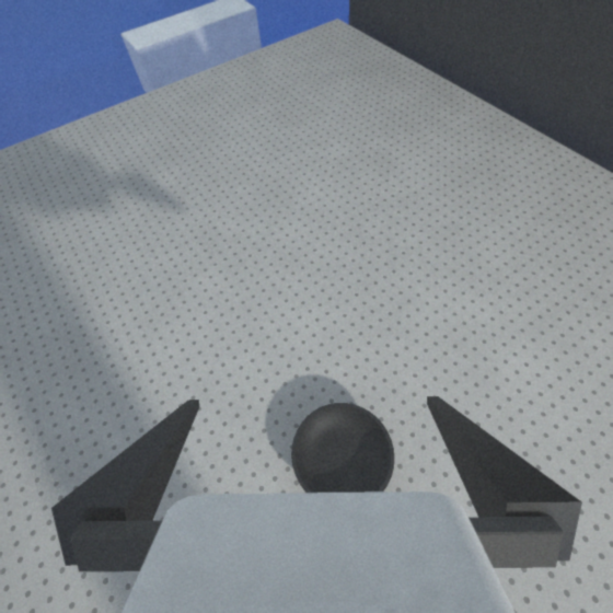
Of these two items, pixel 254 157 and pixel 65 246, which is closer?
pixel 65 246

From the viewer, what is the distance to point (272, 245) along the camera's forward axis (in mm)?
450

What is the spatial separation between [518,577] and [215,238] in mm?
417

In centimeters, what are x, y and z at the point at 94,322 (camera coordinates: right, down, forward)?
(-22.1, 1.7, 40.8)

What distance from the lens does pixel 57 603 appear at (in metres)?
0.281

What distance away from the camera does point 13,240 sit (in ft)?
1.568

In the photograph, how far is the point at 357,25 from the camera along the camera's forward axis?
0.759 m

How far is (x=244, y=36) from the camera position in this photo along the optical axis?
2199 millimetres

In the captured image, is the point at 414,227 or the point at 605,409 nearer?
the point at 605,409

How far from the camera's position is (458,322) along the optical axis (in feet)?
1.258

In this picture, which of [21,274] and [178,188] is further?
[178,188]

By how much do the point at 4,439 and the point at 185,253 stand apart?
0.244m

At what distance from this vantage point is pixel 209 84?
642 millimetres

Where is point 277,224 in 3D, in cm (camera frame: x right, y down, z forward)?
(-3.5, -9.7, 46.7)

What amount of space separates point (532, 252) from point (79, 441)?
1.593 feet

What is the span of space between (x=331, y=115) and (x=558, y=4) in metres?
0.299

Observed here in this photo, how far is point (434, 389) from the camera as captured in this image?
34.9cm
